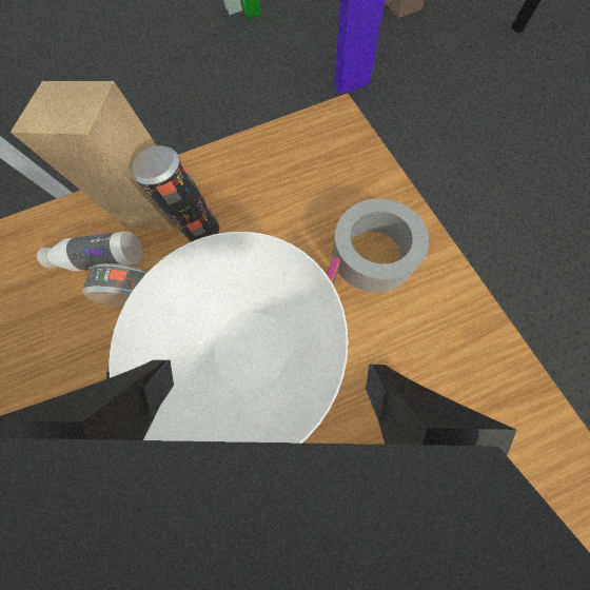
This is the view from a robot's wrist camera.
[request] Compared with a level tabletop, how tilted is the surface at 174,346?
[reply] roughly 54°
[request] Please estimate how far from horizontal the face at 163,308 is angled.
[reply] roughly 60°
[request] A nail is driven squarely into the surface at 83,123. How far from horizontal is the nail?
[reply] roughly 90°
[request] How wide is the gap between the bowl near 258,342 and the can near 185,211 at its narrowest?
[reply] roughly 62 mm
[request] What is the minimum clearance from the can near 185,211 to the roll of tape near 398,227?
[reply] roughly 175 mm
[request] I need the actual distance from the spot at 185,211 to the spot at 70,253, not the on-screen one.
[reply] roughly 182 mm
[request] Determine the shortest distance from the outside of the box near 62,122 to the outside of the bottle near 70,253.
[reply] roughly 24 mm
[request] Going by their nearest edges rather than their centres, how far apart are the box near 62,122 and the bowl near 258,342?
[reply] roughly 114 mm
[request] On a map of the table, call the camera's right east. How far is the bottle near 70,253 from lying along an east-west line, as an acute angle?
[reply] roughly 5°
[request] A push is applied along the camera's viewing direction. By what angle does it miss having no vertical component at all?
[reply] roughly 71°
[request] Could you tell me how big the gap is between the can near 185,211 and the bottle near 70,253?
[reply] roughly 69 mm
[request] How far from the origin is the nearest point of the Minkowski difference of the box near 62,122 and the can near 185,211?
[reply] roughly 19 mm
